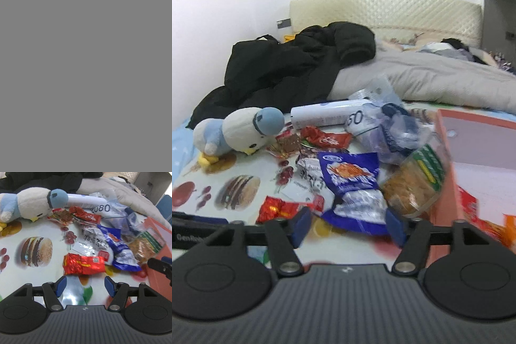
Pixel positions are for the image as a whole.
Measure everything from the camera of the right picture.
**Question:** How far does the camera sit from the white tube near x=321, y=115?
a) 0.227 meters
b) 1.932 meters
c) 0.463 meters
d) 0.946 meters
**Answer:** c

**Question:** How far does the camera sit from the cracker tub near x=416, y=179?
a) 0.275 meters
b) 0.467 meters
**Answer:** a

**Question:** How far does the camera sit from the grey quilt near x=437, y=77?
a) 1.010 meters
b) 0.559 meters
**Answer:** b

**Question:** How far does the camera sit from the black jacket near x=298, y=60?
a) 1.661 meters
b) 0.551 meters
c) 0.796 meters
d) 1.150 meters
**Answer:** b

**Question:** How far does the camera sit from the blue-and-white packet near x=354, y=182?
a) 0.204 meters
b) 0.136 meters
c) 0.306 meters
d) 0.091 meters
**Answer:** c

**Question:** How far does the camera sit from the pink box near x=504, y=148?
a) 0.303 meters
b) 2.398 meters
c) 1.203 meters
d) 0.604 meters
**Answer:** a

